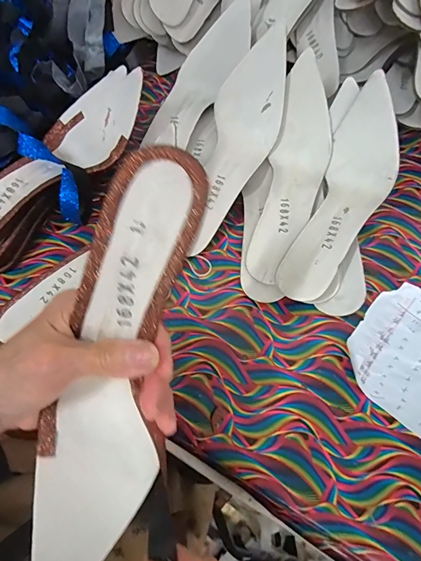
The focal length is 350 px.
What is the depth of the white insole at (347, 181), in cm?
37.1
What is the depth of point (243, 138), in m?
0.380
